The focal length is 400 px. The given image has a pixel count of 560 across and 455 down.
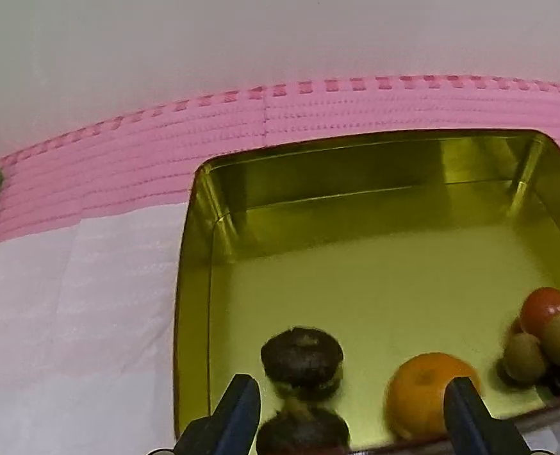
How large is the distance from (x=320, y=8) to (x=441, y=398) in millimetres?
339

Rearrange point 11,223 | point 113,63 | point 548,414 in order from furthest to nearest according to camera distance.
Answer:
point 113,63 → point 11,223 → point 548,414

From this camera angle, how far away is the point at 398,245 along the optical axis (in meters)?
0.232

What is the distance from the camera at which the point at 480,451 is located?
2.67 inches

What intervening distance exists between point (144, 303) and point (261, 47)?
0.858ft

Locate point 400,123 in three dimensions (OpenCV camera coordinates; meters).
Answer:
(0.101, -0.092, 0.323)

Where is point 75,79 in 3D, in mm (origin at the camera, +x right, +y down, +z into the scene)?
(-226, -164, 368)

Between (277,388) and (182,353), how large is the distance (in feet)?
0.183

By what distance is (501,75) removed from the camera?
14.14 inches

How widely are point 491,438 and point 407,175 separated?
207 millimetres

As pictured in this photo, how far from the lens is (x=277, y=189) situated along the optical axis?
0.257 m

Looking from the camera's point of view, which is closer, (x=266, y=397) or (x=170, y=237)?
(x=266, y=397)

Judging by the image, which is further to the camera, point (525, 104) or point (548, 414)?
point (525, 104)

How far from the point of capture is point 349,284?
0.218 meters

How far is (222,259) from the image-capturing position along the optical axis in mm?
244

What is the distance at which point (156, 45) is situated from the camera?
35.2cm

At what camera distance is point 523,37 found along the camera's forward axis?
325 millimetres

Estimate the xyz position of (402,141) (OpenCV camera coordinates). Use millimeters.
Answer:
(74, -55, 235)

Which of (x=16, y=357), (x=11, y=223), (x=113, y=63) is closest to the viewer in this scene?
(x=16, y=357)

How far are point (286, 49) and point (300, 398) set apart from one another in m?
0.315

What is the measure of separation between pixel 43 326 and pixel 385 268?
0.231 meters

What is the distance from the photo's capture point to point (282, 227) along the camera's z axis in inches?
10.05

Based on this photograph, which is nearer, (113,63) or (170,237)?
(170,237)
